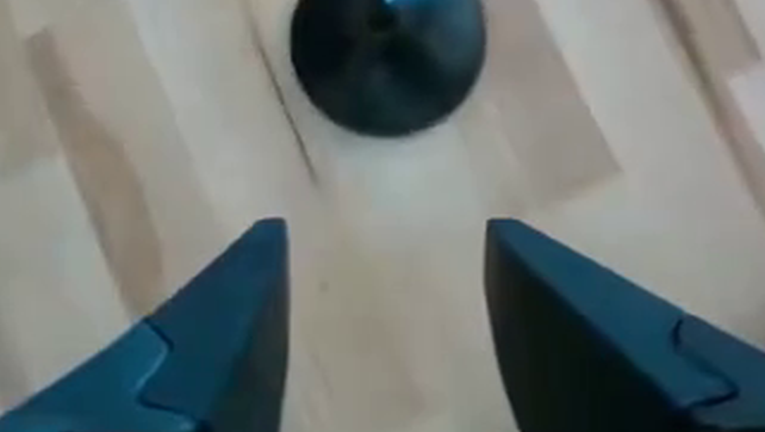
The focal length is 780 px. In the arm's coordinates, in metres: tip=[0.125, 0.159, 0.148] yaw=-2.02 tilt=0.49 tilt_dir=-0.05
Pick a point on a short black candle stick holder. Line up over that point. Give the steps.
Short black candle stick holder: pixel (382, 41)
Going straight down, the gripper lands at: (454, 225)
Gap right in the picture ≈ -0.024 m
Gap up in the picture ≈ 0.063 m
Picture right, in the arm's axes = (cos(yaw), sin(yaw)) = (cos(-2.02), sin(-2.02)) = (-0.434, -0.901)
Picture up, in the arm's axes = (-sin(yaw), cos(yaw)) = (0.901, -0.434)
Move = gap right × picture right + gap up × picture up = -0.024 × (-0.434, -0.901) + 0.063 × (0.901, -0.434) = (0.067, -0.006) m
New position = tip + move = (0.125, 0.159) + (0.067, -0.006) = (0.192, 0.153) m
Distance to move = √(0.067² + (-0.006)²) = 0.067 m
Lined up already (within 0.02 m)? 0.067 ≥ 0.02, so no
